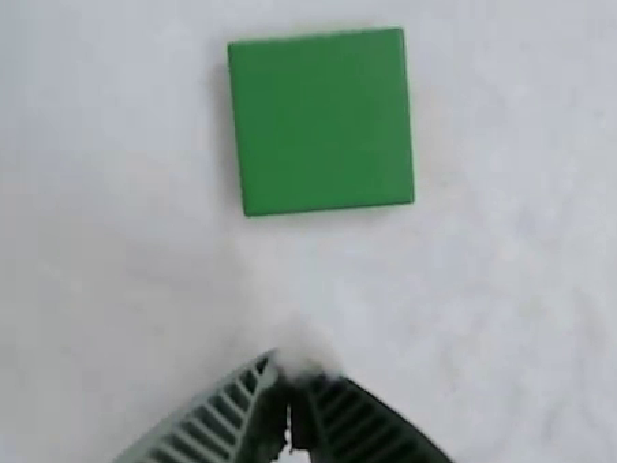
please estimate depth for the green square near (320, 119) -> roughly 12.3 cm
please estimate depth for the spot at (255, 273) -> roughly 13.7 cm
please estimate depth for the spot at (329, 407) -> roughly 11.1 cm
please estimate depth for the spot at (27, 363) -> roughly 14.1 cm
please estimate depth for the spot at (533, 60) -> roughly 13.2 cm
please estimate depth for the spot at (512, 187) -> roughly 13.3 cm
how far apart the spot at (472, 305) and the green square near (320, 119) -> roughly 5.3 cm
